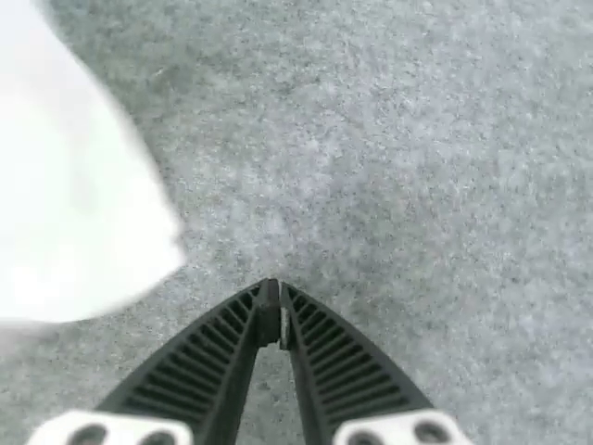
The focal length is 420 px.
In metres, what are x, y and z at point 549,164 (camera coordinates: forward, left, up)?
(0.244, -0.142, 0.034)

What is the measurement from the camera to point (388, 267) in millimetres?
191

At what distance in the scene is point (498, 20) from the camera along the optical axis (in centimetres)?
28.8

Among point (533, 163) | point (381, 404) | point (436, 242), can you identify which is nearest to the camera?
point (381, 404)

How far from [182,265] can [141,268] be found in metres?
0.015

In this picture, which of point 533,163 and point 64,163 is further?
point 533,163

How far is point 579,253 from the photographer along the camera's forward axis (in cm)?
22.3

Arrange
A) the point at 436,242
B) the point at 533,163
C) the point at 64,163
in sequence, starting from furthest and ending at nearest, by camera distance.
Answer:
the point at 533,163 → the point at 436,242 → the point at 64,163

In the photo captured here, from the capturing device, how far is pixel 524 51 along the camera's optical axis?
28.2 centimetres

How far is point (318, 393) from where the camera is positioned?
85mm

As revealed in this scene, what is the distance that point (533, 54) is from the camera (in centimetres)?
28.2

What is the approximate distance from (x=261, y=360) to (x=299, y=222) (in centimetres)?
6.2

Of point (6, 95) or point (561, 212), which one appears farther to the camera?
point (561, 212)

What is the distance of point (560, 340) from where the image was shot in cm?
20.0

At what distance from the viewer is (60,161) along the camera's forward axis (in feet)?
0.564

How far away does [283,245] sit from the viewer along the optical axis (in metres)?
0.183

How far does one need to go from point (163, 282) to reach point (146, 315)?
14 millimetres

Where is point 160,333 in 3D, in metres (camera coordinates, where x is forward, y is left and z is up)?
(0.156, 0.054, -0.041)

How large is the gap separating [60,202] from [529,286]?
215mm

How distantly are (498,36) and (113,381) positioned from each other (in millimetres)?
298

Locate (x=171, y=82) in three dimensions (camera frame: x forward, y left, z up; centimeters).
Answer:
(20.1, 6.4, 6.7)

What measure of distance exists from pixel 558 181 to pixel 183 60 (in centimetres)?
21.5

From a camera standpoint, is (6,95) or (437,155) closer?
(6,95)
